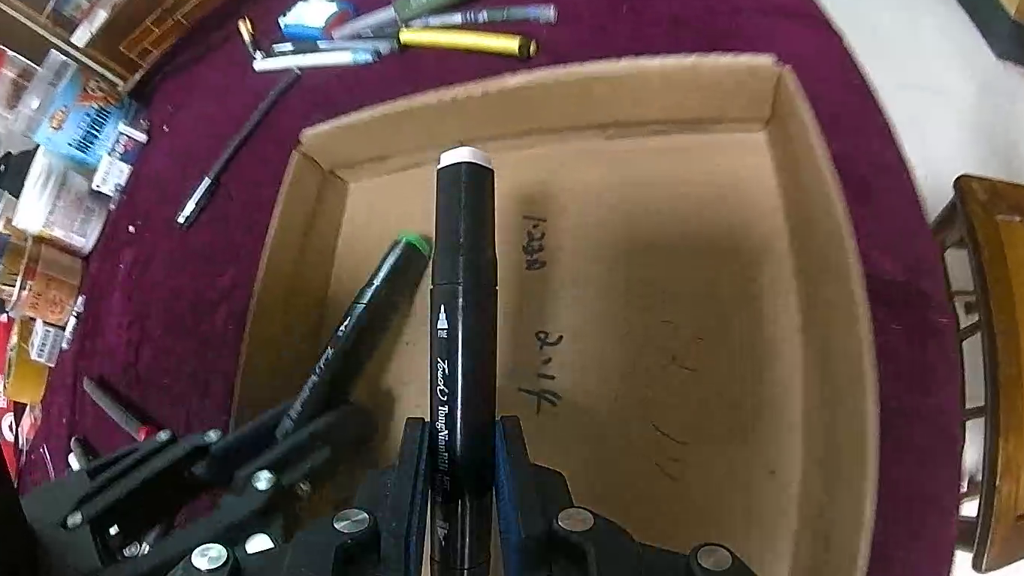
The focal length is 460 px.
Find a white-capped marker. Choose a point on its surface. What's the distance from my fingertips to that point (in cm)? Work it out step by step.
Where the fingertips would meet: pixel (457, 443), depth ≈ 12.9 cm
White-capped marker: pixel (463, 297), depth ≈ 11.2 cm
Forward = object depth − fingertip depth = 11.2 − 12.9 = -1.7 cm
Right of the fingertips ≈ 0.1 cm
Down from the fingertips ≈ -4.1 cm
Distance = √(forward² + right² + down²) = √((-1.7)² + 0.1² + (-4.1)²) = 4.4 cm
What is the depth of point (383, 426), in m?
0.175
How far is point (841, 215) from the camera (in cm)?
9.2
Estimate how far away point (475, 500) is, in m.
0.109
